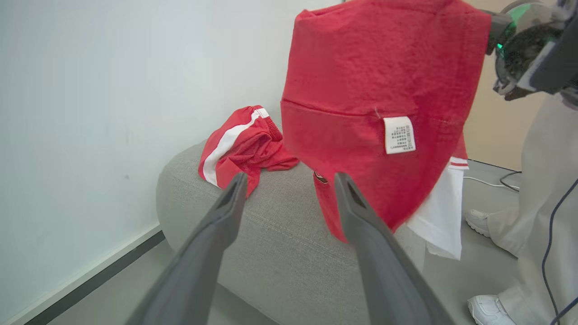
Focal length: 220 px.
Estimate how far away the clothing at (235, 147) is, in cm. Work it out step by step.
Actual size ~ 13.4 cm
Edge pixels: (222, 126), (258, 182)
Apparent size = sqrt((258 - 222)**2 + (182 - 126)**2) = 67 px
Depth = focal length * actual size / apparent size = 220 * 13.4 / 67 = 44.0 cm
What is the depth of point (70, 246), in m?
0.468
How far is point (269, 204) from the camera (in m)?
0.379
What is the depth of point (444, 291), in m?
0.620
